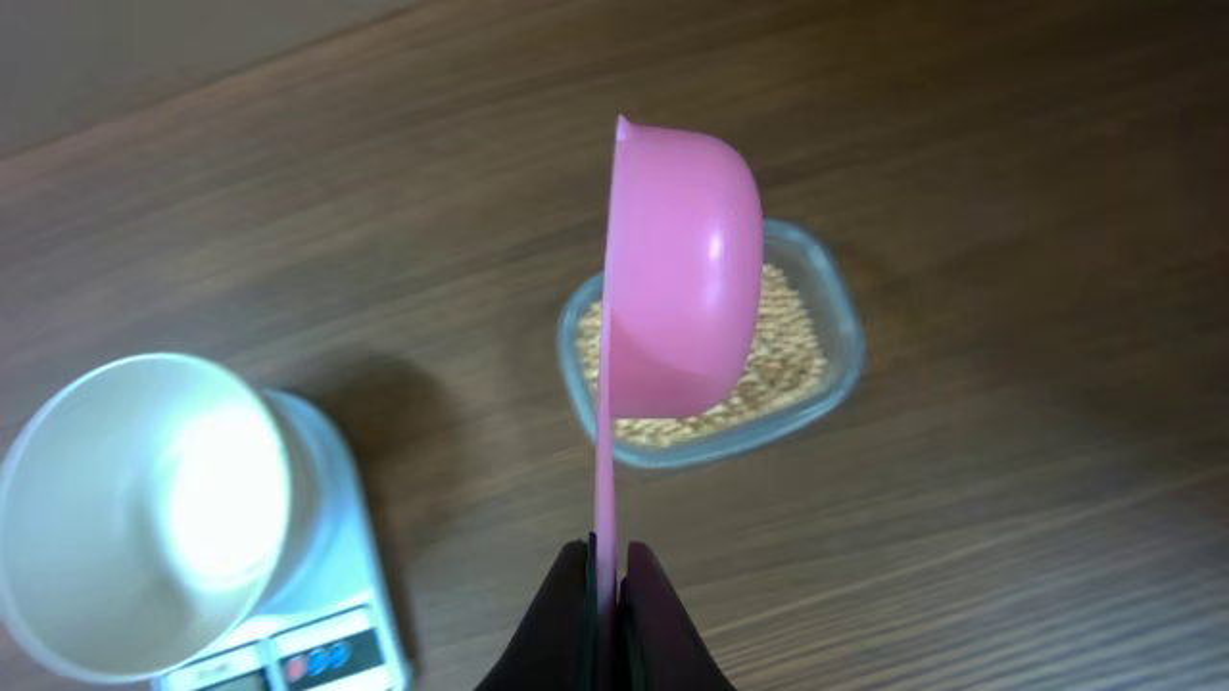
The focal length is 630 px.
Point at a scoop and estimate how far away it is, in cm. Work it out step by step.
Location: (684, 227)
Edges: (599, 373), (733, 382)
Apparent size = √((733 − 599)² + (382 − 373)²) = 134 px
Actual size ≈ 2.8 cm
Depth = focal length × actual size ÷ apparent size = 630 × 2.8 ÷ 134 = 13.2 cm
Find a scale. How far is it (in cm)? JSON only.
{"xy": [317, 642], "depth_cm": 38.2}
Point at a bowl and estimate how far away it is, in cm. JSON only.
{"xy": [795, 250], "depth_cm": 35.6}
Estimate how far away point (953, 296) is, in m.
0.408
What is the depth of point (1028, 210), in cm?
41.6
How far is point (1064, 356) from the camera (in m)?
0.394
